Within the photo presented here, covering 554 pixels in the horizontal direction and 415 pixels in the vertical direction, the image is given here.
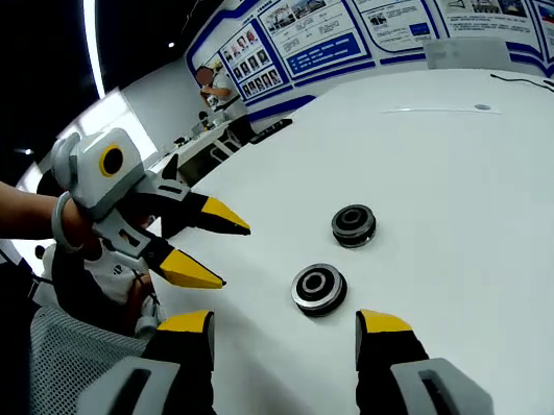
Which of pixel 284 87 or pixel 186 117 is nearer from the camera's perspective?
pixel 284 87

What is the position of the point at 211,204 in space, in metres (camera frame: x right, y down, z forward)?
(-0.056, -0.002, 0.183)

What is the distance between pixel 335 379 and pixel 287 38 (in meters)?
2.886

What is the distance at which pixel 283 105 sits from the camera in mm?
2938

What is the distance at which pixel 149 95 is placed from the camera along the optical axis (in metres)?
3.349

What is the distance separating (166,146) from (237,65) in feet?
6.484

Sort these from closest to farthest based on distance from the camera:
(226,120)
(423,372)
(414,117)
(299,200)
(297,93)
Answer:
(423,372), (299,200), (414,117), (226,120), (297,93)

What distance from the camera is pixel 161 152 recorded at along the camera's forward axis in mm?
3522

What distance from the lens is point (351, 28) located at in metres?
1.554

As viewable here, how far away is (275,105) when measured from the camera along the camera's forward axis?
303.2cm

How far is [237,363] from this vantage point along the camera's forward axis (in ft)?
0.489

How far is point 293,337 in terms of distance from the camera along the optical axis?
0.495ft

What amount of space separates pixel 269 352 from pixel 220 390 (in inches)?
2.23

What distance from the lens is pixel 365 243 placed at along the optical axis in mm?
191

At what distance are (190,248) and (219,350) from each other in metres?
0.206

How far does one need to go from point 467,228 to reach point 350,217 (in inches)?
4.58

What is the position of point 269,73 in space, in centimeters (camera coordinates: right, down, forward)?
(-11.5, -184.7, 264.5)

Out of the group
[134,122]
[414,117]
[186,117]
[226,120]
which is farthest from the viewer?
[186,117]

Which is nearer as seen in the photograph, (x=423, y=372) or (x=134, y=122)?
(x=423, y=372)

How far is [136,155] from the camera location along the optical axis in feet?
0.563

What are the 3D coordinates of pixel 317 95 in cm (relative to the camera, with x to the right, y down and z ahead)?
(49.4, -139.4, 245.9)

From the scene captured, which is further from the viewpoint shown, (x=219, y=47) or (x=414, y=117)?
(x=219, y=47)

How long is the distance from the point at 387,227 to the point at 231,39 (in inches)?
138.55
